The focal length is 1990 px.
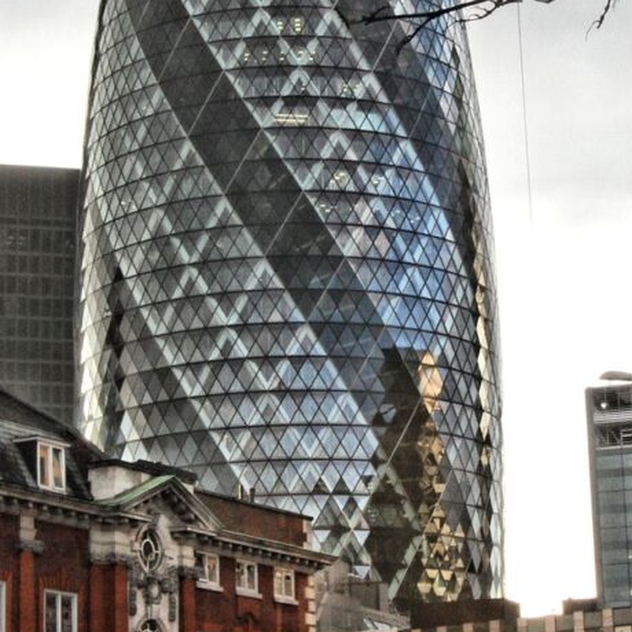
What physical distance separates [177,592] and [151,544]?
2139 mm

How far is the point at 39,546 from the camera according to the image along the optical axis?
166 ft

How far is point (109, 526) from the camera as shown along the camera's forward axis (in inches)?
2088

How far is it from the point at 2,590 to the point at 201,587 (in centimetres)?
910

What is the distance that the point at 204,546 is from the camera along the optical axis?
189ft

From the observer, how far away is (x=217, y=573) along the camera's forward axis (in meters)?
58.6

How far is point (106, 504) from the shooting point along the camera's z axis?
5273 centimetres

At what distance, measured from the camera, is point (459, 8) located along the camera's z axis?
8.20 m

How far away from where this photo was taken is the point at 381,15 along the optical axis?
328 inches

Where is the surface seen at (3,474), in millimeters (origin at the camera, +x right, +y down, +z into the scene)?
(-7969, 4044, 50537)

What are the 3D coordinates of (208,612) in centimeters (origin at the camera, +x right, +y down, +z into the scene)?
(-313, 858, 5771)

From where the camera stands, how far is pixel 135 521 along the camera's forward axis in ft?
175

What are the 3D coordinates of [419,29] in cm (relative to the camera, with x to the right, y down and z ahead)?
(44, -122, 844)

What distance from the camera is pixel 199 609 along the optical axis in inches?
2254
